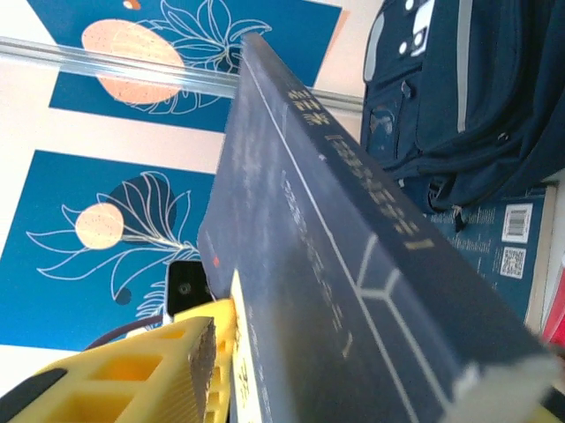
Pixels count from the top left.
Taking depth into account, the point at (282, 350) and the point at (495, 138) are 28.0 cm apart.
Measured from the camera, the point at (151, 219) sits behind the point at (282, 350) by 67.1 cm.
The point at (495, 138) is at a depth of 28.7 cm.
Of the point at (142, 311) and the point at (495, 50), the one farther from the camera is the point at (142, 311).
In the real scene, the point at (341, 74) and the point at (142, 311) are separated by 68.6 cm, point to point.
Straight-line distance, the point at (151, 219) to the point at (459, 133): 64.8 cm.
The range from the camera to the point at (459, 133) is 30.6 cm.
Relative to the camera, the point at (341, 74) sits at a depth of 80.4 cm.
